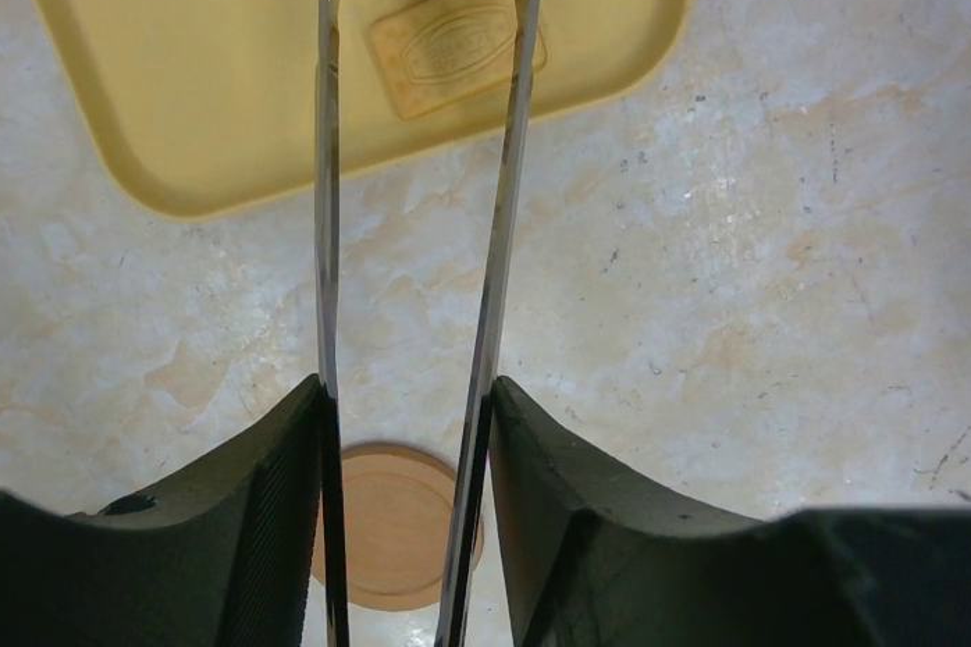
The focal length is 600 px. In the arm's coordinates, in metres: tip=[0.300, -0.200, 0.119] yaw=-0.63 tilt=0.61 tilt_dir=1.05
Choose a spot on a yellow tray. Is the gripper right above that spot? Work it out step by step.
Yellow tray: at (187, 52)
Going straight down, the gripper lands at: (427, 293)
Offset right in the image ≈ -0.091 m
Offset up in the image ≈ 0.093 m
Image right, in the arm's axes = (cos(yaw), sin(yaw)) = (cos(-0.63), sin(-0.63)) = (0.808, -0.589)
Image up, in the arm's axes = (-sin(yaw), cos(yaw)) = (0.589, 0.808)
Move = offset right · image right + offset up · image up = -0.091 · (0.808, -0.589) + 0.093 · (0.589, 0.808) = (-0.019, 0.129) m
Target = tip + move = (0.300, -0.200) + (-0.019, 0.129) = (0.281, -0.071) m
Length of the move = √((-0.019)² + 0.129²) = 0.130 m
Lined up (within 0.02 m)? 0.130 ≥ 0.02, so no
